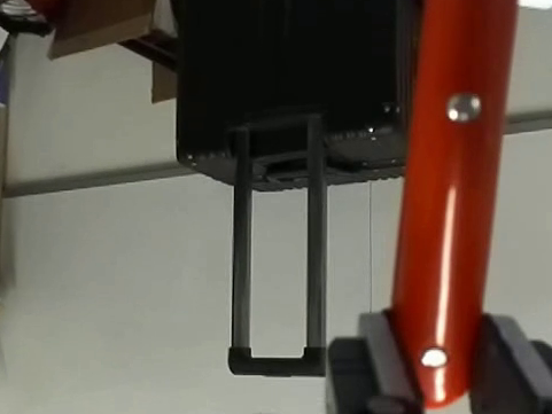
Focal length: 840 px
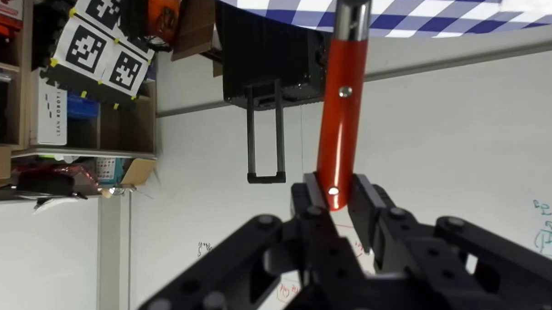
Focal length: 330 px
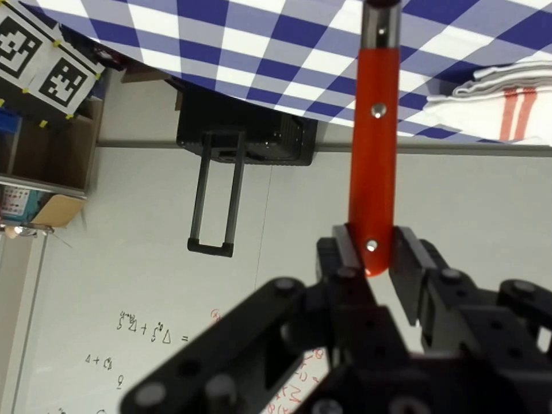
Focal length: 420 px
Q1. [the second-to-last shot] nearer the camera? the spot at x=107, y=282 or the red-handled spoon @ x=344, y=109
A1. the red-handled spoon @ x=344, y=109

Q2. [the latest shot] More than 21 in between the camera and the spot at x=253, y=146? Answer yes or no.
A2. yes

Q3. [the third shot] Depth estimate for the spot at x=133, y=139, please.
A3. about 75 in

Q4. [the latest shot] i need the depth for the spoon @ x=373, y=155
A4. about 6 in

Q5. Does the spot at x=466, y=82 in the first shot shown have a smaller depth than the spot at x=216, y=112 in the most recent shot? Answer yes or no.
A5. yes

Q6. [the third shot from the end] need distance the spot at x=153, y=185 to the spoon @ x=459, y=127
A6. about 65 in

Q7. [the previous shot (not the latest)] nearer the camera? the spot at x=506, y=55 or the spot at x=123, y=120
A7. the spot at x=506, y=55

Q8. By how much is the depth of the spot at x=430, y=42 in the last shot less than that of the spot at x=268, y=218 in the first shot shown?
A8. 49 in

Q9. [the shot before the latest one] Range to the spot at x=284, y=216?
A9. about 60 in

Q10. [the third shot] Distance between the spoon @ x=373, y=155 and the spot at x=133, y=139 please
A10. about 74 in

